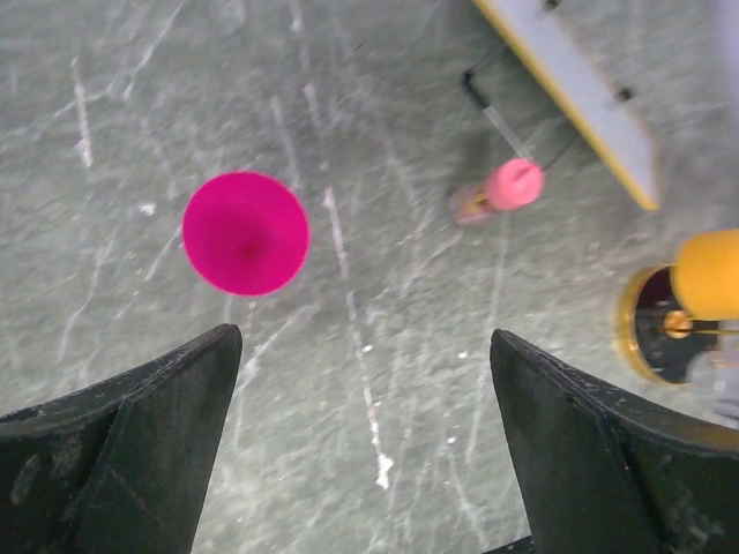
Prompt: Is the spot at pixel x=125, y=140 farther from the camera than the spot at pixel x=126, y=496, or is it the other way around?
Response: The spot at pixel x=125, y=140.

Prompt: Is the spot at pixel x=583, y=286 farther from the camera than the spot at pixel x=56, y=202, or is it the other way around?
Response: The spot at pixel x=583, y=286.

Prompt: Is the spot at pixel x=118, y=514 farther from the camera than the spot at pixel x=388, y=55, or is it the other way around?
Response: The spot at pixel x=388, y=55.

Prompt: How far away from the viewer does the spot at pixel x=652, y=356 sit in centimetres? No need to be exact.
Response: 56 centimeters.

